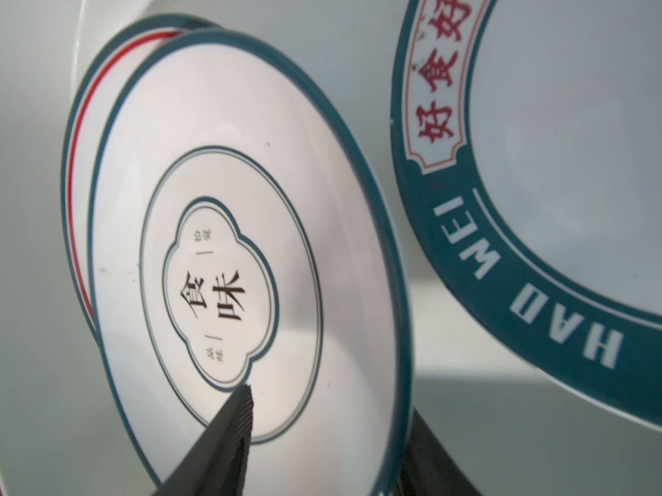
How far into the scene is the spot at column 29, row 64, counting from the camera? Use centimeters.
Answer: 16.6cm
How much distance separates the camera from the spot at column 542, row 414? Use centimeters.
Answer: 11.3cm
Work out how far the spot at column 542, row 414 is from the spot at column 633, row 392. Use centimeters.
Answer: 3.4cm
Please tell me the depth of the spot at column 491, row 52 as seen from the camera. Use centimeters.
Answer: 9.6cm
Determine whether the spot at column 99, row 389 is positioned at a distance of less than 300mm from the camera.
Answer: yes
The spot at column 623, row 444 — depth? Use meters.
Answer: 0.105m
